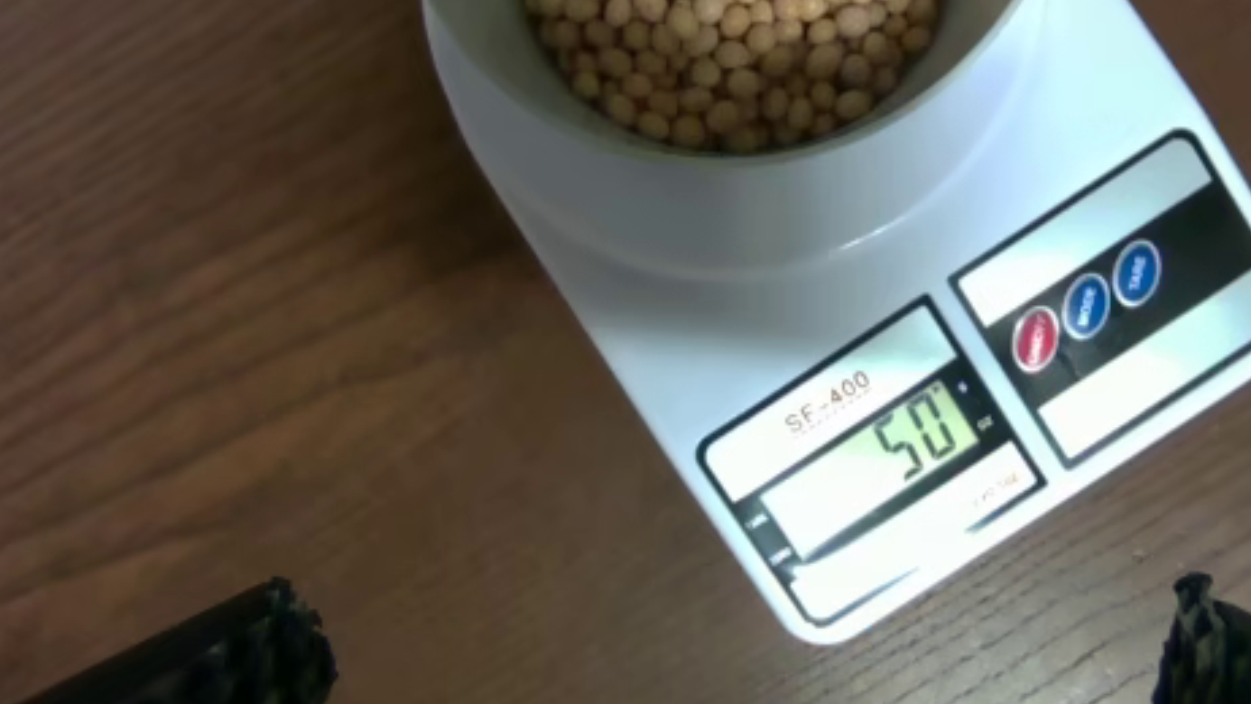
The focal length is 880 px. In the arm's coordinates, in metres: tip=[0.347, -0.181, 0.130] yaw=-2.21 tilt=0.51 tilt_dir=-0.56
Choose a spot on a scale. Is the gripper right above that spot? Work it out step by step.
Scale: at (1149, 380)
Spot straight below the gripper: (764, 506)
Error right in the image ≈ 0.093 m
Error up in the image ≈ 0.032 m
Image right, in the arm's axes = (cos(yaw), sin(yaw)) = (cos(-2.21), sin(-2.21)) = (-0.597, -0.803)
Image up, in the arm's axes = (-sin(yaw), cos(yaw)) = (0.803, -0.597)
Move = error right * image right + error up * image up = 0.093 * (-0.597, -0.803) + 0.032 * (0.803, -0.597) = (-0.030, -0.094) m
Target = tip + move = (0.347, -0.181) + (-0.030, -0.094) = (0.317, -0.275) m
Length of the move = sqrt((-0.030)^2 + (-0.094)^2) = 0.099 m
Lined up (within 0.02 m)? 0.099 >= 0.02, so no
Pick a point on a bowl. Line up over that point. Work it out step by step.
Bowl: at (686, 193)
Spot straight below the gripper: (764, 506)
Error right in the image ≈ -0.016 m
Error up in the image ≈ 0.068 m
Image right, in the arm's axes = (cos(yaw), sin(yaw)) = (cos(-2.21), sin(-2.21)) = (-0.597, -0.803)
Image up, in the arm's axes = (-sin(yaw), cos(yaw)) = (0.803, -0.597)
Move = error right * image right + error up * image up = -0.016 * (-0.597, -0.803) + 0.068 * (0.803, -0.597) = (0.064, -0.028) m
Target = tip + move = (0.347, -0.181) + (0.064, -0.028) = (0.411, -0.209) m
Length of the move = sqrt(0.064^2 + (-0.028)^2) = 0.070 m
Lined up to begin with (within 0.02 m)? 0.070 >= 0.02, so no
